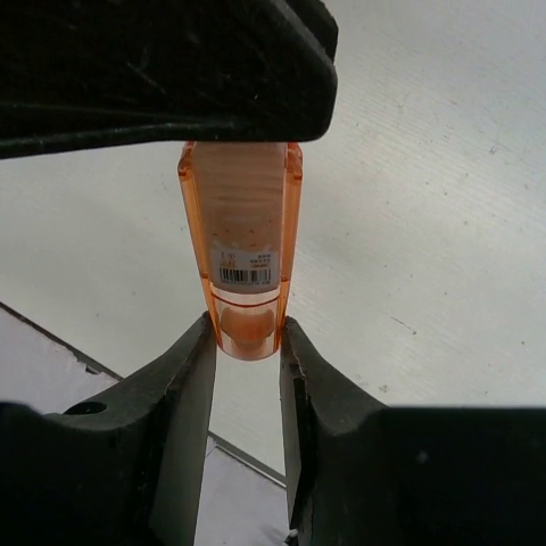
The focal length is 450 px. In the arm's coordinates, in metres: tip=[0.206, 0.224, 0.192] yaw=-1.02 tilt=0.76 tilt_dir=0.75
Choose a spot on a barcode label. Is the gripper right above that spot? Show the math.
Barcode label: pixel (248, 278)
Spot straight below the gripper: (248, 329)
Offset right in the picture ≈ 0.007 m
Offset up in the picture ≈ 0.021 m
Picture right, in the arm's axes = (cos(yaw), sin(yaw)) = (cos(-1.02), sin(-1.02)) = (0.523, -0.852)
Picture up, in the arm's axes = (-sin(yaw), cos(yaw)) = (0.852, 0.523)
Move = offset right × picture right + offset up × picture up = 0.007 × (0.523, -0.852) + 0.021 × (0.852, 0.523) = (0.022, 0.005) m
New position = tip + move = (0.206, 0.224) + (0.022, 0.005) = (0.228, 0.229) m
Distance to move = √(0.022² + 0.005²) = 0.023 m
Lined up (within 0.02 m)? 0.023 ≥ 0.02, so no
